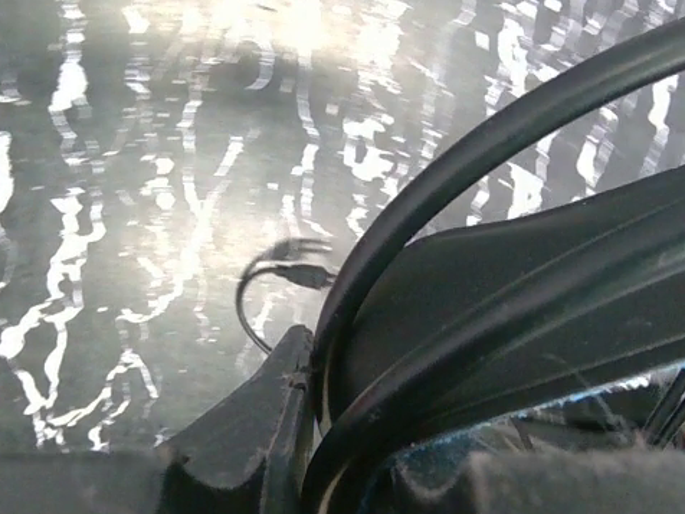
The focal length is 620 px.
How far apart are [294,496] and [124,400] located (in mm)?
372

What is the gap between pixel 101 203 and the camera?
381mm

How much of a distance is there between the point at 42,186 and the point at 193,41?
0.12m

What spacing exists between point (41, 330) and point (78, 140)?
12.4 centimetres

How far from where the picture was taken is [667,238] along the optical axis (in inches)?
2.76

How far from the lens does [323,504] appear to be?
95 millimetres

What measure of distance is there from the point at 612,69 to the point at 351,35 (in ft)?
1.10

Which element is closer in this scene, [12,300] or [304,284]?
[12,300]

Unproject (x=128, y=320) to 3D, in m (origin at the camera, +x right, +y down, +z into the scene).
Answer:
(-0.140, 0.042, 0.409)

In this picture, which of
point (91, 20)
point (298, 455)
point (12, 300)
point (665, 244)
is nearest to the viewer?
point (665, 244)

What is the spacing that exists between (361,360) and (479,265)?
0.082 ft

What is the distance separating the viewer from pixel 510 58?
0.44 metres

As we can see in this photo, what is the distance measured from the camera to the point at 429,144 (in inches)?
17.21

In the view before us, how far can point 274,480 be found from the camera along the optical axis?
0.219ft

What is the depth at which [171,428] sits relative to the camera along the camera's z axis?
17.46 inches

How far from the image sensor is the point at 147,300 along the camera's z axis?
0.41 m

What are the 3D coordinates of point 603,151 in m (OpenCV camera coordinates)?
(0.204, -0.082, 0.485)

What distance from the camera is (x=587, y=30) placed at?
0.45 m

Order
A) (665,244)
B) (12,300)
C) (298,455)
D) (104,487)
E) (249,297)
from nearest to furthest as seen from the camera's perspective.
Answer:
(104,487) → (665,244) → (298,455) → (12,300) → (249,297)

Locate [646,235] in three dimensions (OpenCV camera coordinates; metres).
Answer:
(0.035, -0.002, 0.071)

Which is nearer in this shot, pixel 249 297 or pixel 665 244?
pixel 665 244

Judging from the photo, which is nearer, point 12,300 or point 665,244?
point 665,244

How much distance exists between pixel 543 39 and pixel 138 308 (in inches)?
13.19
